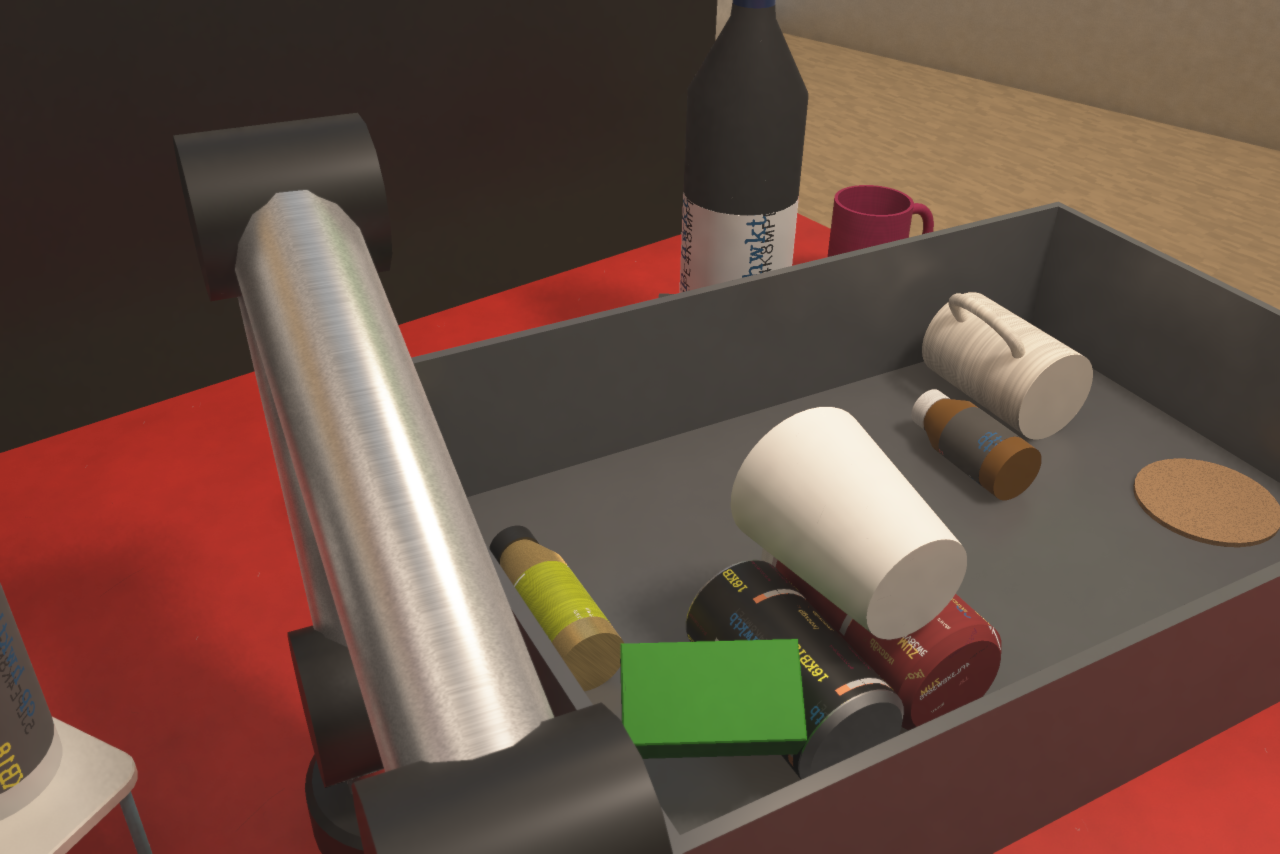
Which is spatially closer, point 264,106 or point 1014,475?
point 1014,475

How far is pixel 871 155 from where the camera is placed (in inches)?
141.15

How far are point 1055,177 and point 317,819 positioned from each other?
334.4cm

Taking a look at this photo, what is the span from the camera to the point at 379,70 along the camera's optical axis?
104.6 centimetres

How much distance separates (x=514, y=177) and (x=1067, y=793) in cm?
81.6

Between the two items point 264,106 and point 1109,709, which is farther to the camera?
point 264,106

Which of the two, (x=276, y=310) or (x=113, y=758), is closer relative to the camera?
(x=276, y=310)

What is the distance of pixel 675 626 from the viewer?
2.354 feet

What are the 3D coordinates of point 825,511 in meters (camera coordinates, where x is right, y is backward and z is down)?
(0.094, -0.593, 0.043)

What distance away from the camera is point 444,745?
13.86 inches

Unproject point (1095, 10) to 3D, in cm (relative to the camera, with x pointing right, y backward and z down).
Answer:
(150.3, -386.1, -137.4)

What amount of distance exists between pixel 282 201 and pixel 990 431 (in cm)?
52.7

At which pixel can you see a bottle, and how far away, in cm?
[742,152], 83.1 cm

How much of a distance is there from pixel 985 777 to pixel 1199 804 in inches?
6.26

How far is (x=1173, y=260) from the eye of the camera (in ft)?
2.911

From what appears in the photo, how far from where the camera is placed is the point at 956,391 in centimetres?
94.8

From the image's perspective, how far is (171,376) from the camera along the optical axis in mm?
1057

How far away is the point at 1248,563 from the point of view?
0.776 meters
